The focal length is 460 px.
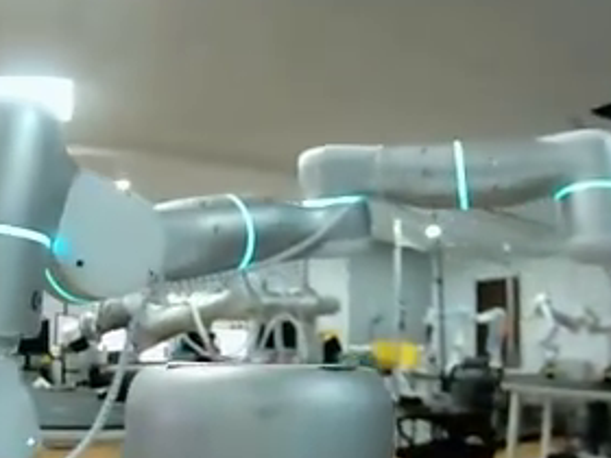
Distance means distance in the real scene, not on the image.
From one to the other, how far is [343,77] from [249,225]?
2.551m

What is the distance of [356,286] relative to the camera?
5665 millimetres

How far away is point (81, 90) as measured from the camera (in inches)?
110.24

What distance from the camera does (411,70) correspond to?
276.0 centimetres

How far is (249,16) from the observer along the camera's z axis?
7.435ft

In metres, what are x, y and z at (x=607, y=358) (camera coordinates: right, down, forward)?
(2.379, 0.848, 2.946)

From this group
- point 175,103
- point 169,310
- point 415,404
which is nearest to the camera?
point 169,310

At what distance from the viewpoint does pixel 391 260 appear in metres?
5.914

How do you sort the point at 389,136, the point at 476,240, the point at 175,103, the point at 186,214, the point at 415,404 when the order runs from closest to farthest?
the point at 186,214, the point at 415,404, the point at 175,103, the point at 389,136, the point at 476,240

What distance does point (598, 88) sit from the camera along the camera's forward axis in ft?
8.280

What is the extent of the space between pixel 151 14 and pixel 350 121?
1.735 metres

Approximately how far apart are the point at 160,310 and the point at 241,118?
2.227 meters

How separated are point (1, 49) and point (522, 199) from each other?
108.11 inches

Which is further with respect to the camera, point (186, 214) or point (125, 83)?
point (125, 83)

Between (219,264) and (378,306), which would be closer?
(219,264)

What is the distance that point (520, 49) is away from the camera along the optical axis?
235.6 centimetres

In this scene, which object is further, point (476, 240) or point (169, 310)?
point (476, 240)

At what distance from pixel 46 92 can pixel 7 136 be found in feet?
9.813

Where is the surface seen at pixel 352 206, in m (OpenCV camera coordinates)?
(0.064, -0.033, 0.638)

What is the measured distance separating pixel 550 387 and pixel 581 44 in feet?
7.454

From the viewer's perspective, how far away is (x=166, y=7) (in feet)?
6.982

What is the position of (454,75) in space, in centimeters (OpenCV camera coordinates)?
(94.3, -101.5, 274.1)

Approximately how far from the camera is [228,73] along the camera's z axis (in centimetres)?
280.2
